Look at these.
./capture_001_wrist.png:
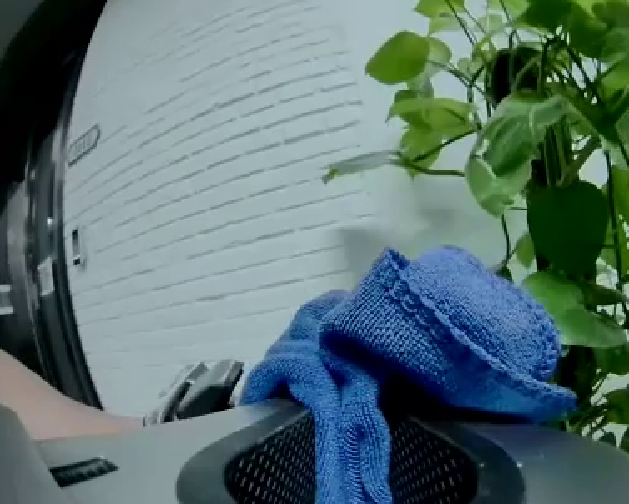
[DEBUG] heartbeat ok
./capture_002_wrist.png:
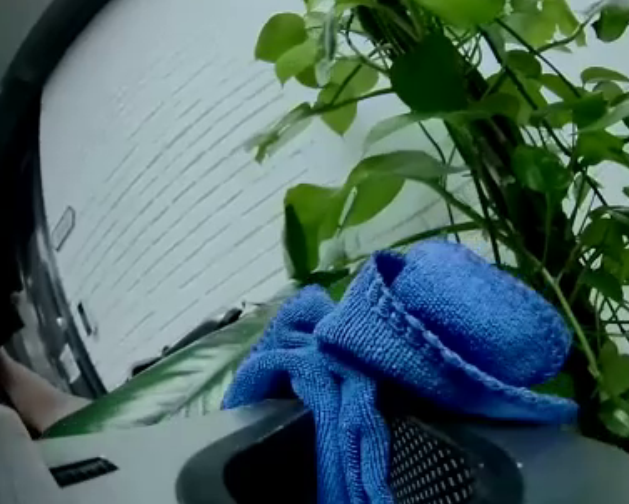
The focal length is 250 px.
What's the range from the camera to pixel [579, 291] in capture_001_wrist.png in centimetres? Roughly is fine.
14
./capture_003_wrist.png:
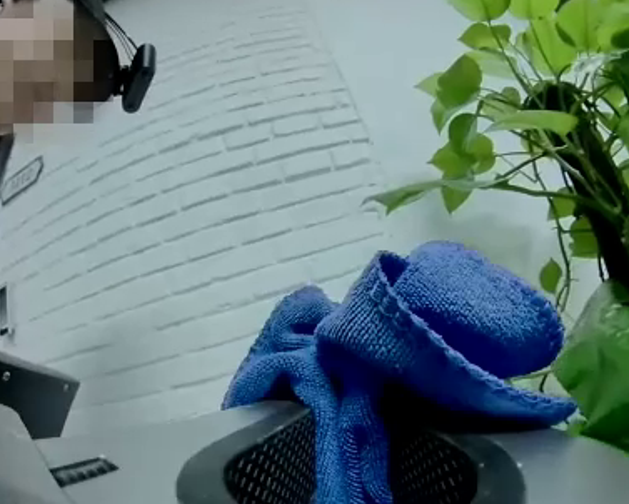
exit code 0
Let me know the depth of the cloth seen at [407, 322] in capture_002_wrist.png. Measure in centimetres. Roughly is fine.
7
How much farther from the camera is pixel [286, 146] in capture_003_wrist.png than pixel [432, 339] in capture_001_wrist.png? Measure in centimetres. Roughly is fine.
58
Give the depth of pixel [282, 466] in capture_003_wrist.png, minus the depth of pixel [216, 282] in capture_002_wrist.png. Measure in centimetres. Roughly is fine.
-73
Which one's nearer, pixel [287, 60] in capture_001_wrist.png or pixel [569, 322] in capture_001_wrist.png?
pixel [569, 322] in capture_001_wrist.png
